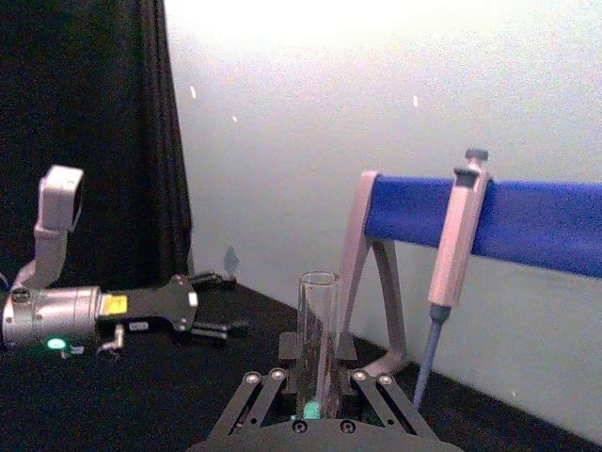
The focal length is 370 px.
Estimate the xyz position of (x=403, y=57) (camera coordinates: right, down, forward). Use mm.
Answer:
(139, -222, 485)

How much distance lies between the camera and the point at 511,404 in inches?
17.32

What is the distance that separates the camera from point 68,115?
33.42 inches

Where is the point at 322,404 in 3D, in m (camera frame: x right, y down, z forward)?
(0.009, 0.068, 0.140)

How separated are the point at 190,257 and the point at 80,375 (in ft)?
1.844

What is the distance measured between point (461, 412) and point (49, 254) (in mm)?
457

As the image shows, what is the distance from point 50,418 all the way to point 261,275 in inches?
17.88

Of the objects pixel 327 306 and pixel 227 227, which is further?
pixel 227 227

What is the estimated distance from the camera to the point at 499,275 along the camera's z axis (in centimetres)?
43.2

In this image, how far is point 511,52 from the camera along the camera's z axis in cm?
39.2

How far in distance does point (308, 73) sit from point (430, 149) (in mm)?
262

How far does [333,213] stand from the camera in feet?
2.043

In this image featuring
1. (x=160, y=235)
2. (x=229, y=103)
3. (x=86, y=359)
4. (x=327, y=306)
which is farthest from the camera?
(x=160, y=235)

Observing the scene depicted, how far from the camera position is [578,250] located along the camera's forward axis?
0.269 metres

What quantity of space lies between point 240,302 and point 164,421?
35.4cm

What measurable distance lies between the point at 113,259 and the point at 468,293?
0.849 meters

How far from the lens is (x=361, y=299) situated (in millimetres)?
600

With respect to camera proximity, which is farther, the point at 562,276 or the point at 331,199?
the point at 331,199

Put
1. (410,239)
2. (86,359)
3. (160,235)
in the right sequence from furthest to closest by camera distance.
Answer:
(160,235), (86,359), (410,239)

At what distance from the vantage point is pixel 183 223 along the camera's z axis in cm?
100.6

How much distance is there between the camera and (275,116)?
2.290 feet

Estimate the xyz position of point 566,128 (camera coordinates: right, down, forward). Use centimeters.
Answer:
(26.7, -9.7, 36.5)

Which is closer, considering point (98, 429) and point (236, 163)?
point (98, 429)
